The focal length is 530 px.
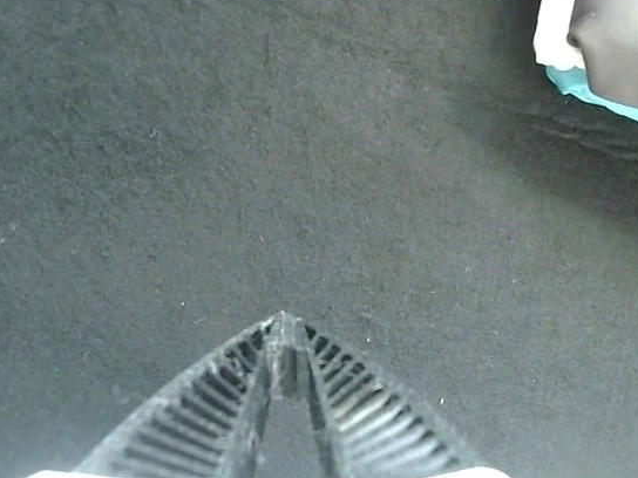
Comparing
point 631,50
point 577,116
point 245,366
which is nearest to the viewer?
point 245,366

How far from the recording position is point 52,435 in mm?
215

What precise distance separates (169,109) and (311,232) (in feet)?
0.272

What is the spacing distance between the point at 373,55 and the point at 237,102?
6.7 centimetres

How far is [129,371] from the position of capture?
0.728 ft

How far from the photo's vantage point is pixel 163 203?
0.757ft

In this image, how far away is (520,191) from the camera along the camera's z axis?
0.826 ft

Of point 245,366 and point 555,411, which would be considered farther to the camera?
point 555,411

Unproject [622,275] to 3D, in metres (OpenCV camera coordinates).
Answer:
(0.142, 0.017, 0.254)

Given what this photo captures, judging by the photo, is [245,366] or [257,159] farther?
[257,159]

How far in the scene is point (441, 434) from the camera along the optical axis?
0.298 feet

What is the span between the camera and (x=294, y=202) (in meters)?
0.238

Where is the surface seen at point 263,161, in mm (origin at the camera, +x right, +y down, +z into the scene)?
(-25, -35, 238)

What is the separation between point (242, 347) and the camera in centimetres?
11.6

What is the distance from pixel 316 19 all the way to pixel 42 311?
0.577 ft

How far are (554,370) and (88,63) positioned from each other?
24.9 cm

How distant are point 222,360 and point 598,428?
20.9cm

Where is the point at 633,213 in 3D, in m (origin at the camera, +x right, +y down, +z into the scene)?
(0.150, -0.012, 0.258)

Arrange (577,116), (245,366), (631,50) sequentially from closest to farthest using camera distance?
1. (245,366)
2. (631,50)
3. (577,116)

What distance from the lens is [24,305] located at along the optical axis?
0.719 ft

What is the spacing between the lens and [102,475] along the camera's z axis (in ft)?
0.262

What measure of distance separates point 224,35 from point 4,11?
0.096m

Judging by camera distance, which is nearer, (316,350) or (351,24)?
(316,350)
